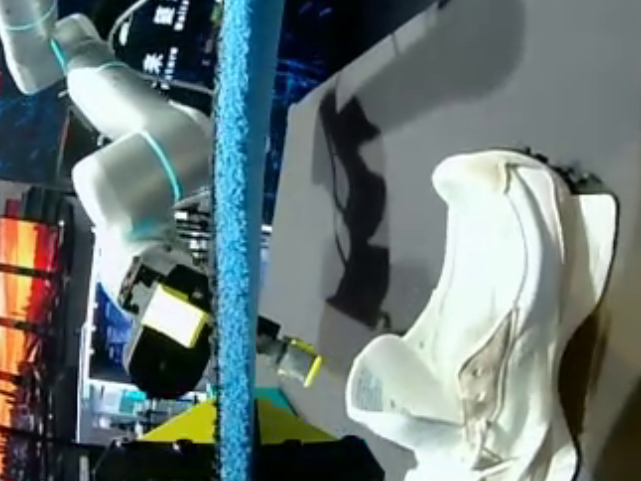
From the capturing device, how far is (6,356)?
4339 millimetres

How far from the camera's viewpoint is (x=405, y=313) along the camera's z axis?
45.1 centimetres

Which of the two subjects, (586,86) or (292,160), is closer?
(586,86)

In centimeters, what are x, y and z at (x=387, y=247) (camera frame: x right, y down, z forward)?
(8.3, 0.8, 50.9)

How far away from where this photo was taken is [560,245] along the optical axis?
20.9 centimetres

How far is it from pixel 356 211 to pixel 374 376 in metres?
0.406

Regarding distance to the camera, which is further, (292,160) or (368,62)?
(292,160)

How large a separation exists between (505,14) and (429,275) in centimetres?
27.4

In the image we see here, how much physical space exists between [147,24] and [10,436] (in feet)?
18.662

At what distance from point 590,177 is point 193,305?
308mm

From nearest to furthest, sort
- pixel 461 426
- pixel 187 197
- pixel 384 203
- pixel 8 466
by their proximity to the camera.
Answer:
pixel 461 426, pixel 187 197, pixel 384 203, pixel 8 466

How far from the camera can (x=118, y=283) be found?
15.42 inches

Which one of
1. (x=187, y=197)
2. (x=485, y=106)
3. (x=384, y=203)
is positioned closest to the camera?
(x=485, y=106)

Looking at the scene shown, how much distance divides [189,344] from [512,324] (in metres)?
0.234

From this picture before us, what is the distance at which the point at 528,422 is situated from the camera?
0.203 metres

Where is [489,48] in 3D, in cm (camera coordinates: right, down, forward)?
(17.2, -18.6, 36.1)

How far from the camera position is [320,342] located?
64.8 cm

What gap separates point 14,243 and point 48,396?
85.22 inches

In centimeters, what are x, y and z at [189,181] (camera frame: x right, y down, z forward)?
(-14.1, -6.4, 43.9)

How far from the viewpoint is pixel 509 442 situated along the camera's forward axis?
20.1 centimetres

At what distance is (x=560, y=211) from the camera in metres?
0.215

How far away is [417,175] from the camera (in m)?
0.468

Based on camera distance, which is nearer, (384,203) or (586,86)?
(586,86)
